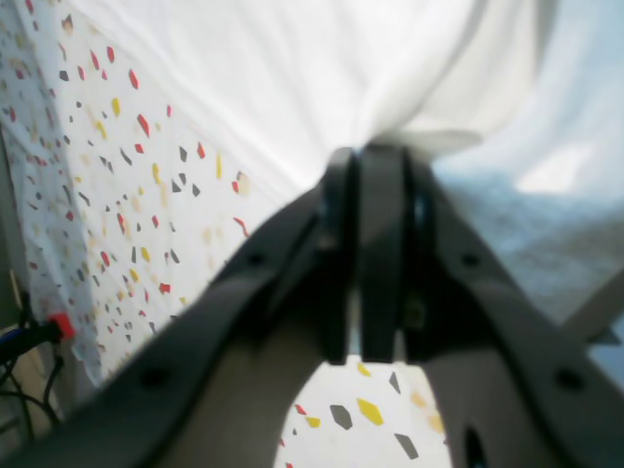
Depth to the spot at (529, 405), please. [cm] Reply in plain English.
5.9cm, roughly.
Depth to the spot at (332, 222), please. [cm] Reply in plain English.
9.7cm, roughly.
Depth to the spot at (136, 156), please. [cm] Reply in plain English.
31.0cm, roughly.
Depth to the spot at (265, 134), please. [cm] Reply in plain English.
21.1cm, roughly.
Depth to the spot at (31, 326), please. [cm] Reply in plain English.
59.8cm, roughly.
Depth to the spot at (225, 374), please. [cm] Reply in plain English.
7.1cm, roughly.
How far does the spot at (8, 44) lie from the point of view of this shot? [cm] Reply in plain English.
The depth is 41.8cm.
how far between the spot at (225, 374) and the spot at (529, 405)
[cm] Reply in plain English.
It comes to 3.9cm.
